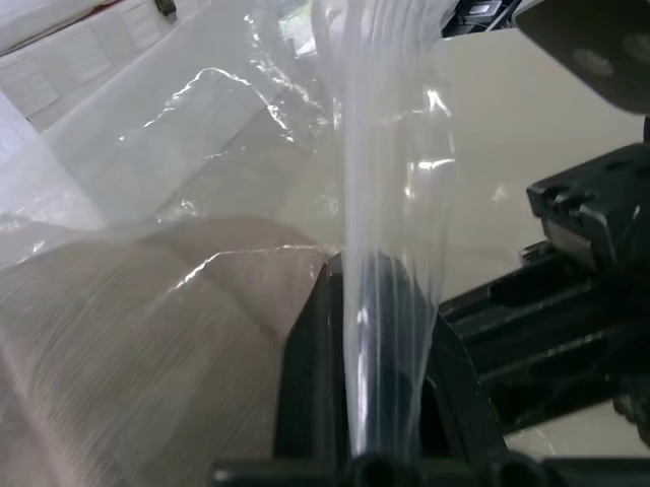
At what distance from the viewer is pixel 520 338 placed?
8.7 cm

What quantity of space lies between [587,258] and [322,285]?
6.4 cm

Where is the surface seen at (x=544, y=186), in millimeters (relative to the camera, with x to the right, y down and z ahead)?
(58, -16, 105)

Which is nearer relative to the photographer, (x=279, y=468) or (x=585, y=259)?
(x=279, y=468)

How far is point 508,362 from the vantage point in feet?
0.284

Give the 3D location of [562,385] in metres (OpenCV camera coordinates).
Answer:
(0.052, 0.031, 0.086)

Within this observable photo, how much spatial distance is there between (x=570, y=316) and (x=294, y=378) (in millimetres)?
62

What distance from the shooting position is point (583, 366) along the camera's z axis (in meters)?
0.085

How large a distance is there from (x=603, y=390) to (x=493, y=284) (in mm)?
32

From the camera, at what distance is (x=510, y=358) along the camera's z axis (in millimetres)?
87

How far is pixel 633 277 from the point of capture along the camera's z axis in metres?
0.088

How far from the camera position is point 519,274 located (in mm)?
102

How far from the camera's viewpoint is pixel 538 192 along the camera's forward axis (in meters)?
0.105

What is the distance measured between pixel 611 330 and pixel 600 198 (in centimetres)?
3.1

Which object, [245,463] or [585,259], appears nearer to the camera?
[245,463]

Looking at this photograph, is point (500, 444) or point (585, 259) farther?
point (585, 259)

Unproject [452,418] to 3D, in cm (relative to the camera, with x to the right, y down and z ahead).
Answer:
(2.0, 2.7, 6.1)

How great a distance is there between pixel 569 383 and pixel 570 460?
0.139 feet

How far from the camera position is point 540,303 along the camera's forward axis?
0.294ft

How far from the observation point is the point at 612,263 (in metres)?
0.089
